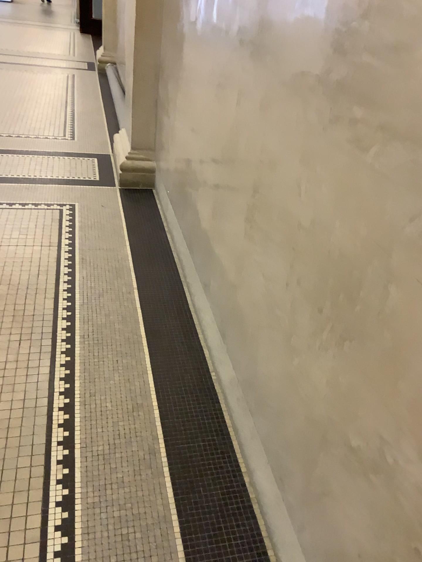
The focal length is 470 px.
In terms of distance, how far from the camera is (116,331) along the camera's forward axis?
2270 mm

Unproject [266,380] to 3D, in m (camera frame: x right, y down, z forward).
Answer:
(0.17, 0.32, 1.47)

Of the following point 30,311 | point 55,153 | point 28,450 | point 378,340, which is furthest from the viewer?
point 55,153

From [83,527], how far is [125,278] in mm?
1414

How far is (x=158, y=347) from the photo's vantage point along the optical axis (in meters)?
2.21

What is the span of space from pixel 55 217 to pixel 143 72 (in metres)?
1.22

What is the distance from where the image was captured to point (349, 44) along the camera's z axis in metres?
0.96

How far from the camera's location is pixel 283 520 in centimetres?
137

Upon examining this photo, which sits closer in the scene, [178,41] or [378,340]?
[378,340]

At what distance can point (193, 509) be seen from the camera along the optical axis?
156cm

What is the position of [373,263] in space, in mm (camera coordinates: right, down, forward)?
(311, -31, 902)

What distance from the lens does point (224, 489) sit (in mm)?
1632

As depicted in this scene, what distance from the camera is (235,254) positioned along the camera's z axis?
173cm

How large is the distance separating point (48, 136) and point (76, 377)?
10.6 feet

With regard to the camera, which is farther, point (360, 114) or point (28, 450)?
point (28, 450)

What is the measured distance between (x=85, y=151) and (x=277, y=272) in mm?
3322

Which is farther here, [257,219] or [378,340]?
[257,219]

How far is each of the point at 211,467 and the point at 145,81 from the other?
107 inches

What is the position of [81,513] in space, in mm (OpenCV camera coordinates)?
(-420, 754, 1506)

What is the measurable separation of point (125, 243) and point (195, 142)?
99 centimetres

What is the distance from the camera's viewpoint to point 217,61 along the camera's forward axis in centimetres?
184

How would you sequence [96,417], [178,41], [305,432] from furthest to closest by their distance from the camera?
[178,41], [96,417], [305,432]

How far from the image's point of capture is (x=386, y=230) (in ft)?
2.81
